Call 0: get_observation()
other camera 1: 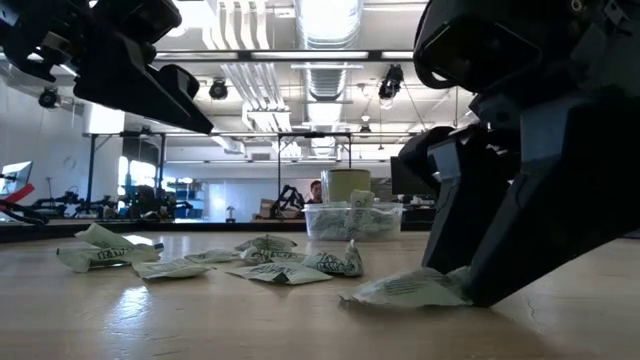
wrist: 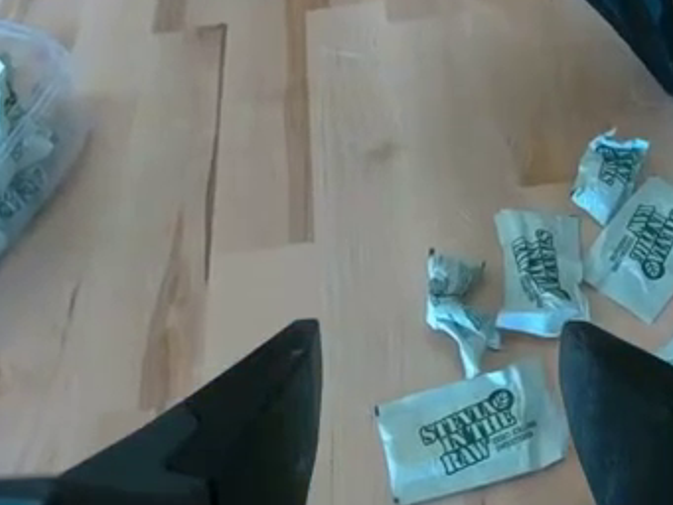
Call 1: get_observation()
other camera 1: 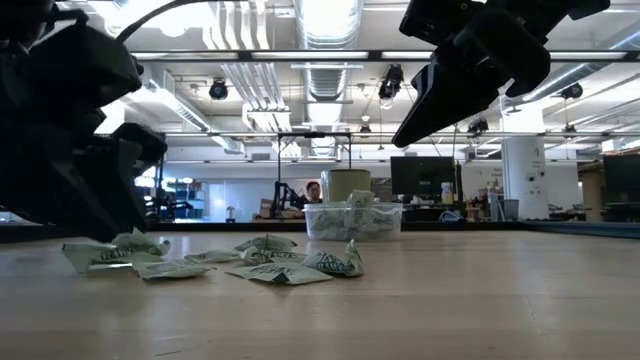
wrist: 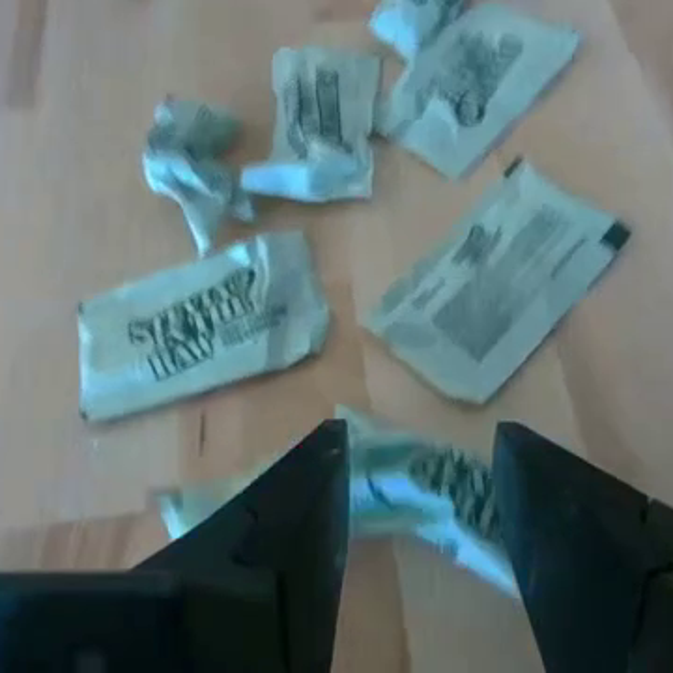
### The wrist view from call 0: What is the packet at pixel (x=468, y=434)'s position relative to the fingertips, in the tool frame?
Right 1 inch, down 3 inches and forward 3 inches

